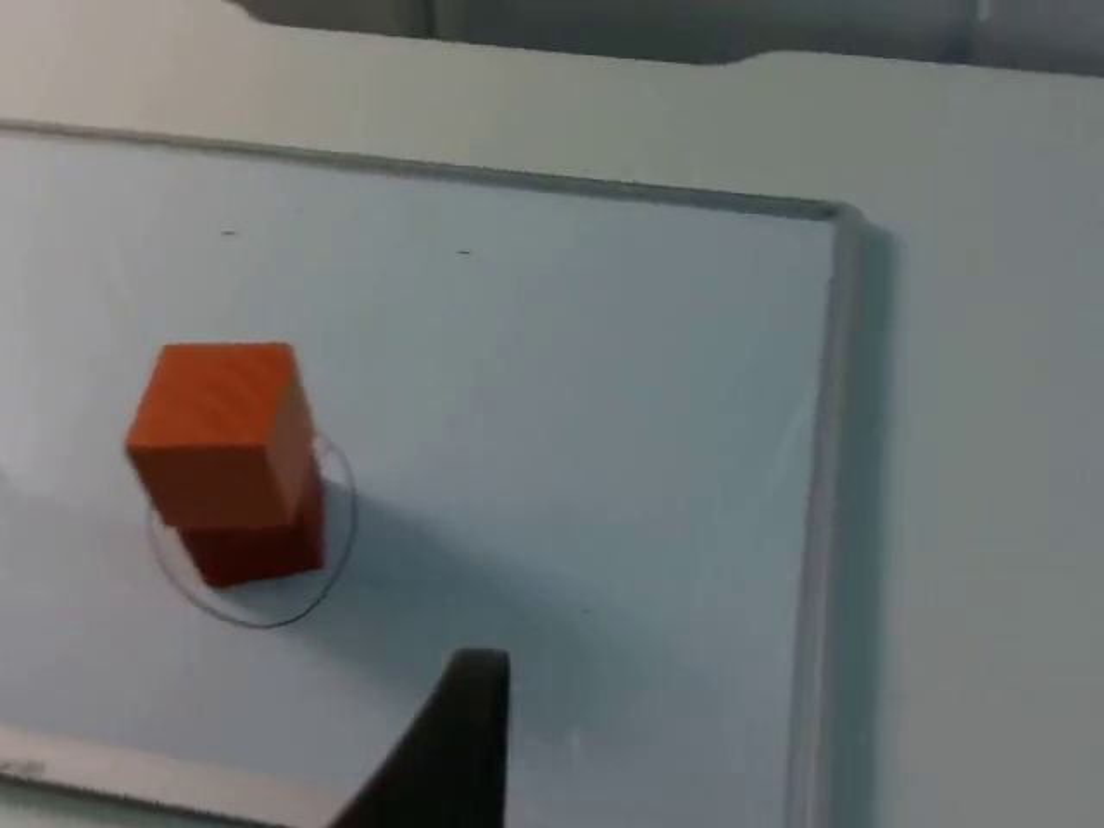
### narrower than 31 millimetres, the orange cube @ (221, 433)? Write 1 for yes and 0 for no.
0

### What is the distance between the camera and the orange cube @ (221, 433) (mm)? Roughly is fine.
In camera coordinates, the orange cube @ (221, 433) has a depth of 368 millimetres.

